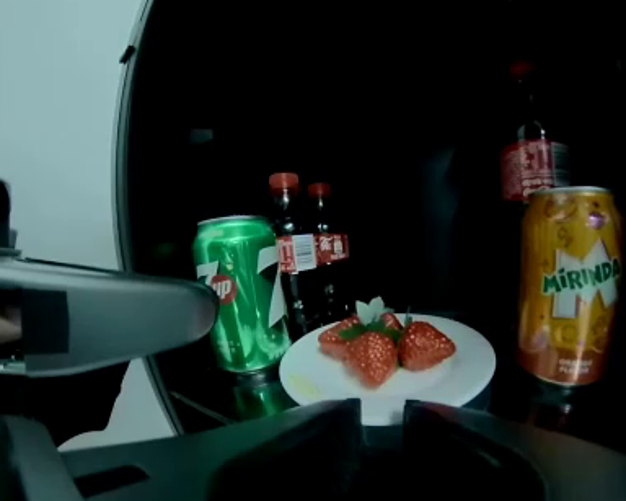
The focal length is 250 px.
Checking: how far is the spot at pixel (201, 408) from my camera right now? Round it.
Roughly 14 centimeters
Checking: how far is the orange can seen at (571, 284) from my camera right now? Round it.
Roughly 8 centimeters
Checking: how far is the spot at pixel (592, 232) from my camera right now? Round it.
Roughly 7 centimeters
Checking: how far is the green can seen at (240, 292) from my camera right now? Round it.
Roughly 17 centimeters
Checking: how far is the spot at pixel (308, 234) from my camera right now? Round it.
Roughly 23 centimeters
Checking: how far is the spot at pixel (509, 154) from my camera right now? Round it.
Roughly 15 centimeters
